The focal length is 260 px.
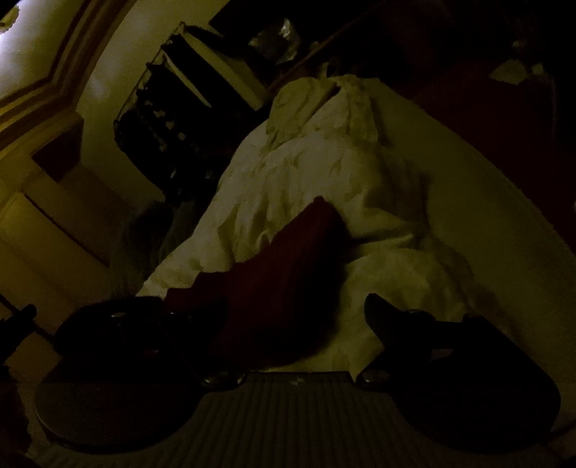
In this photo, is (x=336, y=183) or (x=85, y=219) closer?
(x=336, y=183)

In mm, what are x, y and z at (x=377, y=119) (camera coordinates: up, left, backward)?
(255, -180, -544)

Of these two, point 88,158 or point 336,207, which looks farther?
point 88,158

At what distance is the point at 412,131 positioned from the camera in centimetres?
46.2

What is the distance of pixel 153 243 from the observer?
0.799 meters

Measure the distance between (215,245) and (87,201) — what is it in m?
2.608

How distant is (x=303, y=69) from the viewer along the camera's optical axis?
1479mm

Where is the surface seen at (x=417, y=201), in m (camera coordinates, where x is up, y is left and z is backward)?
(0.042, -0.153, -0.315)

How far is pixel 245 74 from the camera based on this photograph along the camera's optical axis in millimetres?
1652

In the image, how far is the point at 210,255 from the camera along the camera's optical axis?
466mm

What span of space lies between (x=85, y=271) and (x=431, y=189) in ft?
6.969

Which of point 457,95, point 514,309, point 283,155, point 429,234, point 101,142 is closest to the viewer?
point 514,309

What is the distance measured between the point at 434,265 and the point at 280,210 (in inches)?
10.66

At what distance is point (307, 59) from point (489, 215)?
1.577m

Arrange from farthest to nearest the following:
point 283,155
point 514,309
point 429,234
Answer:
point 283,155 > point 429,234 > point 514,309

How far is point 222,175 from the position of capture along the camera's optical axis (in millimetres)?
908

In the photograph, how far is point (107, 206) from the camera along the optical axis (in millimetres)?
2398

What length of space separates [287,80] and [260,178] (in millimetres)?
1437

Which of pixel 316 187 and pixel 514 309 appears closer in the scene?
pixel 514 309

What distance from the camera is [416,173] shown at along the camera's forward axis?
34.3 centimetres

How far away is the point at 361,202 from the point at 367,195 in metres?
0.011

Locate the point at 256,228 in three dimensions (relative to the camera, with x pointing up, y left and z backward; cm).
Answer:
(0.9, 6.3, -42.9)

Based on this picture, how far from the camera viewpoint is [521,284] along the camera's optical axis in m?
0.193
